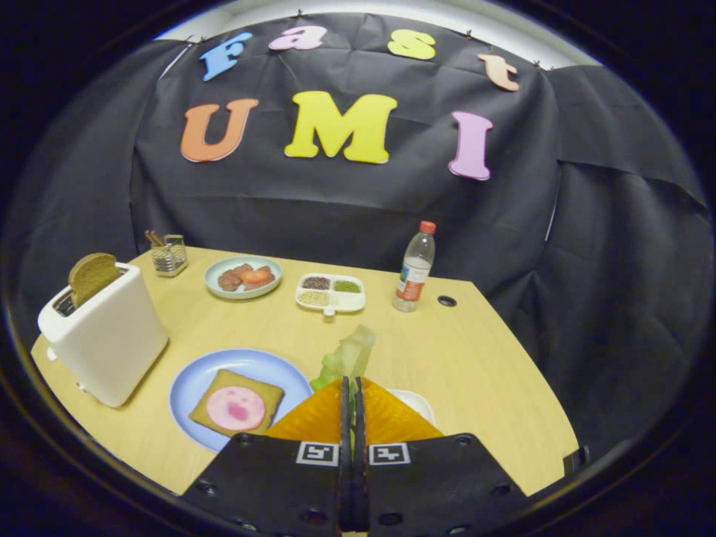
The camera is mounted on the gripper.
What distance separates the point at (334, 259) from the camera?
86.7 cm
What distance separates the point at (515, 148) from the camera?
65.3 cm
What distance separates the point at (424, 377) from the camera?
35.2 cm
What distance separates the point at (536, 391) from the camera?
29.7 cm
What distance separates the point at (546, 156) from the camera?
61.9 cm
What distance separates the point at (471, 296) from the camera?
67.6 cm
